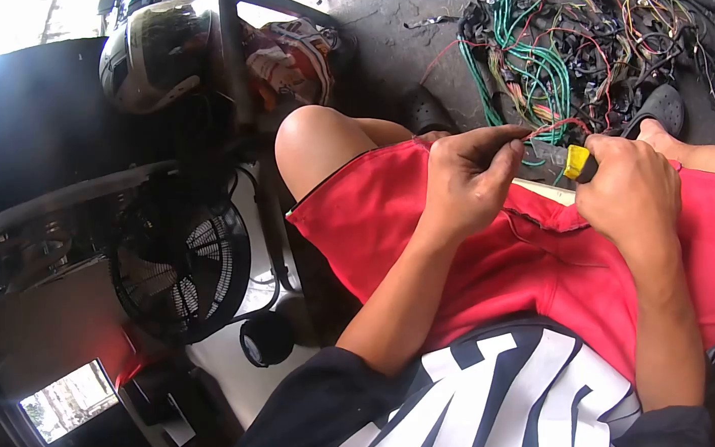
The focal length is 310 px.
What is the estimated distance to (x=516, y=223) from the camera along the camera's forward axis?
32.1cm

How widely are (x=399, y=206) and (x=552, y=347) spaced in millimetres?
206

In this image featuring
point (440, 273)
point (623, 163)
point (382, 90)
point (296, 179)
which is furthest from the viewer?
point (382, 90)

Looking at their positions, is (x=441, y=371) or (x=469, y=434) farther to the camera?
(x=441, y=371)

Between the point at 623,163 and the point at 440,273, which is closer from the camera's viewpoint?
the point at 623,163

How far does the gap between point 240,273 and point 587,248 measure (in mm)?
1118

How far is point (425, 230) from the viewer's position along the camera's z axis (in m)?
0.261

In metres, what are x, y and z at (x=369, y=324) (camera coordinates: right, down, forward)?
(0.011, 0.103, 0.308)

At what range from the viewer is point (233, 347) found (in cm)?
211.9

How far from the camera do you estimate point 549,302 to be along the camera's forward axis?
24.5cm

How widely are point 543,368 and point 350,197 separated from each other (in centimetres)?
24.7

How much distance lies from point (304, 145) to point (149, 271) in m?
0.809

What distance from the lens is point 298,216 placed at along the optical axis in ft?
1.056

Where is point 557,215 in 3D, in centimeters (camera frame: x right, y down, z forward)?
(24.0, -1.3, 32.2)

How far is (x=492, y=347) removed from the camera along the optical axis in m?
0.258

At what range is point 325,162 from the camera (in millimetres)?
336

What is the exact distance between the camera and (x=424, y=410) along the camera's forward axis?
20.9 cm

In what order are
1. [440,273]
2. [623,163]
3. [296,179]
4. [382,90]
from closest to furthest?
[623,163] < [440,273] < [296,179] < [382,90]

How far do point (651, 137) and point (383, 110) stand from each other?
2.406ft

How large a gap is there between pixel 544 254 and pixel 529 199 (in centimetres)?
7.1

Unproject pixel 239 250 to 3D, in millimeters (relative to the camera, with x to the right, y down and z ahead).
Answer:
(-448, 97, 1122)

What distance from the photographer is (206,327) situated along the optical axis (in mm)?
1016

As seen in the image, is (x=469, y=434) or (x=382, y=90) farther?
(x=382, y=90)
